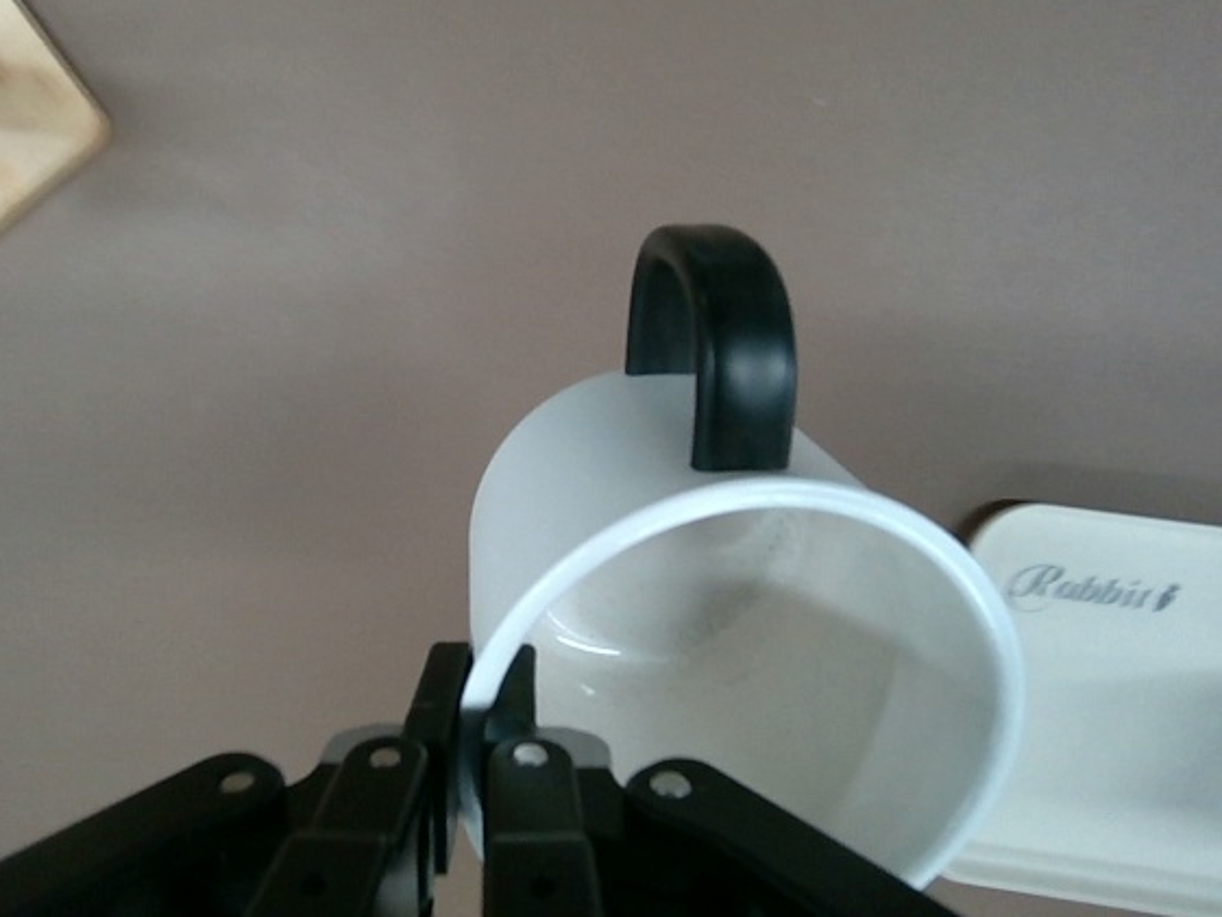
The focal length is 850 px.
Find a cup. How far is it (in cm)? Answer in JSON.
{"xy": [726, 606], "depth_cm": 21.3}
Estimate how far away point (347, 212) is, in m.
0.45
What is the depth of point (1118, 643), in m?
0.45
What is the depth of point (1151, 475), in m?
0.44
